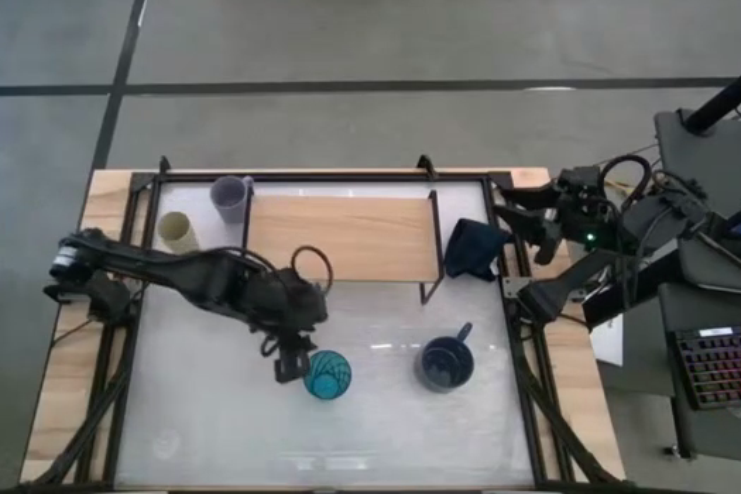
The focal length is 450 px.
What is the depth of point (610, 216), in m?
0.61
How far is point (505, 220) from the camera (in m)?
0.67
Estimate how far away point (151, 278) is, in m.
0.60
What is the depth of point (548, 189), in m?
0.68
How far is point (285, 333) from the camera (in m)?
0.69
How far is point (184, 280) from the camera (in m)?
0.58
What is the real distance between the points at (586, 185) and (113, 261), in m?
0.63
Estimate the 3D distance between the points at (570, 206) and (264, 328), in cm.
46.9
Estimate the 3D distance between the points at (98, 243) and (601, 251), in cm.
88.3
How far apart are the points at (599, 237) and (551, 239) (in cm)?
9.1
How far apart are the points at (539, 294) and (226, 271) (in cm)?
65.6
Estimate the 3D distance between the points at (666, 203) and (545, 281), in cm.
38.5
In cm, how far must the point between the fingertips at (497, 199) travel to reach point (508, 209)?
3.8
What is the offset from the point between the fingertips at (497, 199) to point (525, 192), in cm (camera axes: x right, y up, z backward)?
4.3, 1.1, 0.1
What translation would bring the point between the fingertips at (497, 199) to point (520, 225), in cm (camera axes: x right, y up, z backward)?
1.9, -4.0, 3.5
